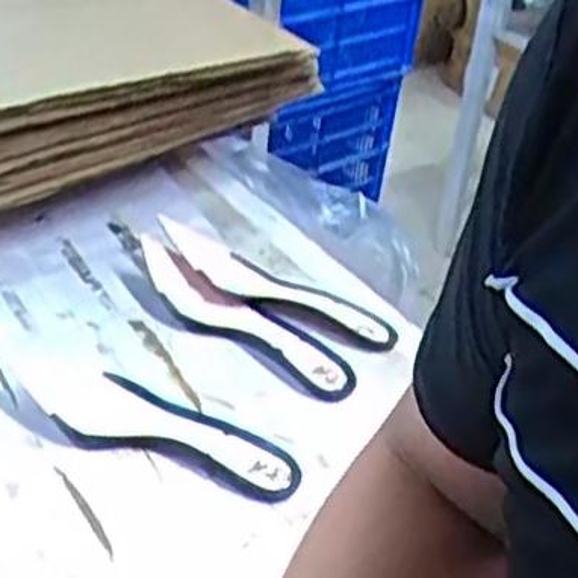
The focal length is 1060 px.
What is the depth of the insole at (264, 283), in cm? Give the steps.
Edges: (166, 234), (395, 341)
Actual size ~ 24.2 cm
Size in pixels = sqrt((395 - 166)**2 + (341 - 234)**2) = 253 px
Depth = focal length * actual size / size in pixels = 1060 * 24.2 / 253 = 101.4 cm
